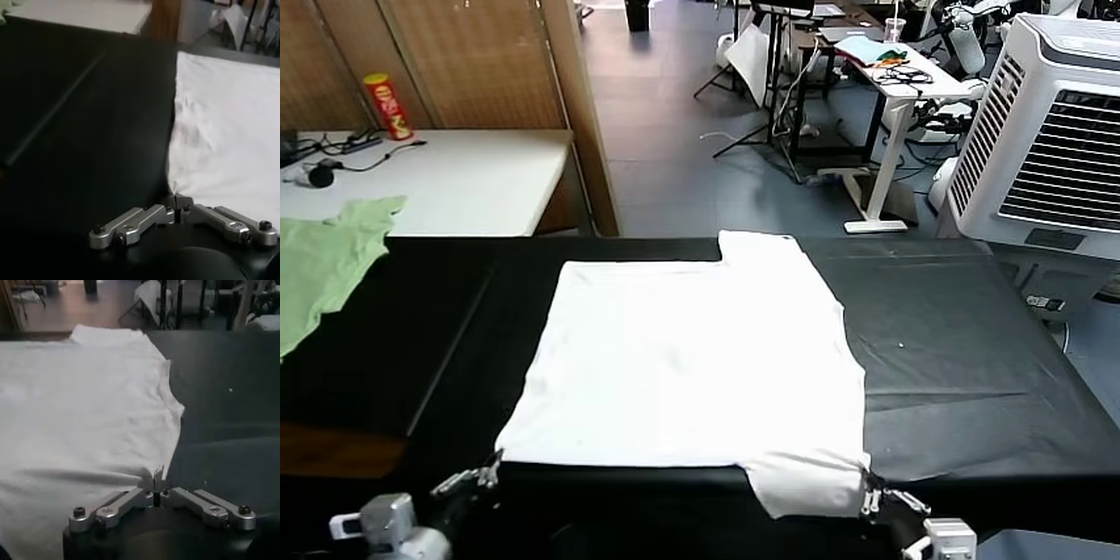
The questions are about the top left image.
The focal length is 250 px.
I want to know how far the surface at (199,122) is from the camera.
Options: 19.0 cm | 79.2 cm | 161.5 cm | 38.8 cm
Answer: 38.8 cm
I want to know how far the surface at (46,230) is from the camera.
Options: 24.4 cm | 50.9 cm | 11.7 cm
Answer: 24.4 cm
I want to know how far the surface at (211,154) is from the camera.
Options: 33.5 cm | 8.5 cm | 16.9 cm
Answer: 33.5 cm
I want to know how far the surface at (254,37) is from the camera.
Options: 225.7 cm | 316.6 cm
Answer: 316.6 cm
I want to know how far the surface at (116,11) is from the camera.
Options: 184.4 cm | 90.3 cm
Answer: 90.3 cm
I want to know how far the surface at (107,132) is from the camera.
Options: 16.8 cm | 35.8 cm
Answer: 35.8 cm
